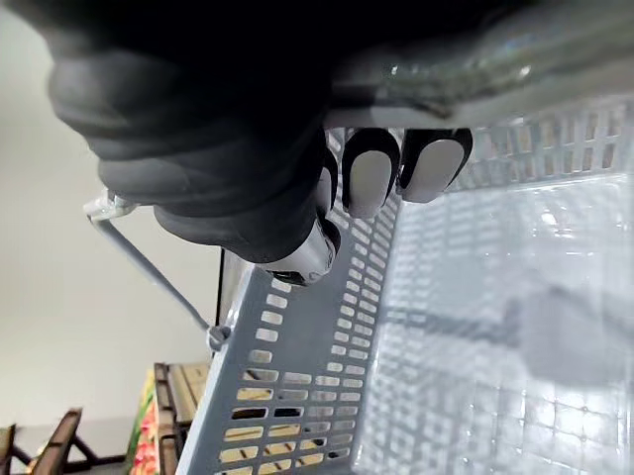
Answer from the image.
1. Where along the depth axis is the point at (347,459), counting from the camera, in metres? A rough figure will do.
The depth is 0.29 m.
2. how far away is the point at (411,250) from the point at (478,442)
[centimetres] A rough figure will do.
Around 18 cm.
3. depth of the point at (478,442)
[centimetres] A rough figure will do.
Somewhere near 24 cm.
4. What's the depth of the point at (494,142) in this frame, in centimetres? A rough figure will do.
Around 24 cm.
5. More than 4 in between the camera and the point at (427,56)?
no
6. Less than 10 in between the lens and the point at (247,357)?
yes
